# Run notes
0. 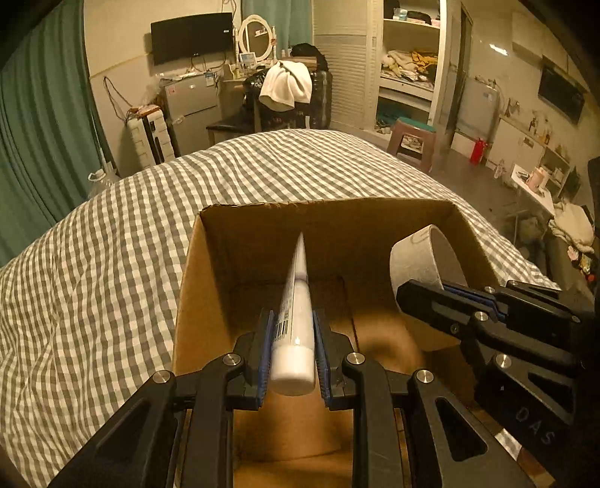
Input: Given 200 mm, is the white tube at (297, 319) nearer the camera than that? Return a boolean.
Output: True
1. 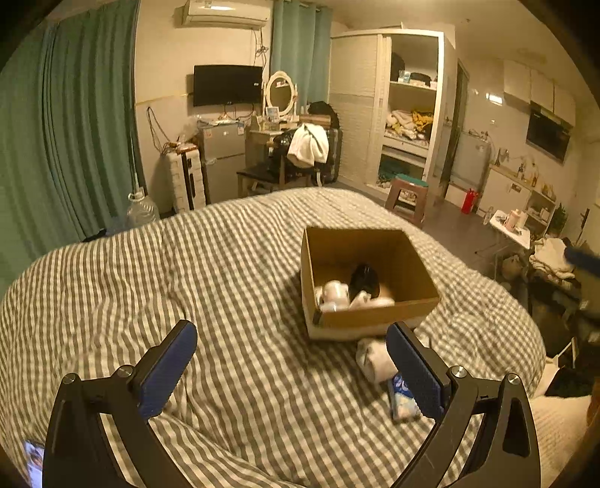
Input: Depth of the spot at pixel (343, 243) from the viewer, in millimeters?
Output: 456 mm
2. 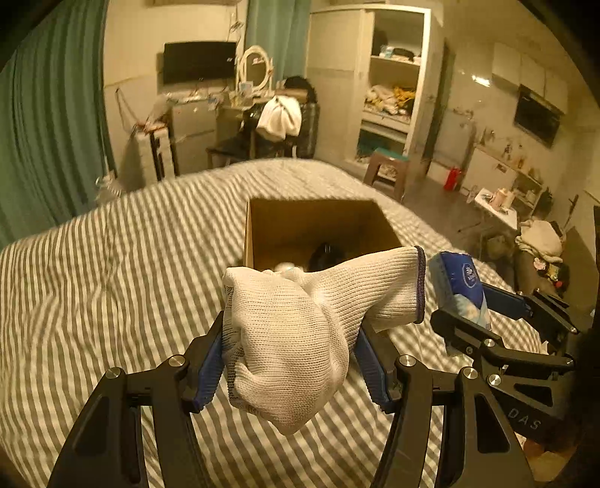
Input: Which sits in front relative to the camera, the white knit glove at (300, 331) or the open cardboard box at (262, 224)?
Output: The white knit glove
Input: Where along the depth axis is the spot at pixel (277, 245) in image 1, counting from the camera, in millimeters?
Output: 532 mm
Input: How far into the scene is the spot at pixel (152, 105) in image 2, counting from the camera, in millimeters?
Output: 1460 mm
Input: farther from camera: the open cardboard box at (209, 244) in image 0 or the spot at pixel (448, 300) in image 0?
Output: The open cardboard box at (209, 244) in image 0
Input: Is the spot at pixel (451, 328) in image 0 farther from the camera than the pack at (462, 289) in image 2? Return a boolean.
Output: False
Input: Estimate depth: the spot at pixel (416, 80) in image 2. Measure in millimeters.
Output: 1602 mm
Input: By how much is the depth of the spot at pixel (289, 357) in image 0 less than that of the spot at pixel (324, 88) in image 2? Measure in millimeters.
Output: 2078 mm
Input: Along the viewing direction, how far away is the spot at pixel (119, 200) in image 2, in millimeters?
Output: 425 mm
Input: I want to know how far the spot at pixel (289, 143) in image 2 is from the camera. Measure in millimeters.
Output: 1327 mm
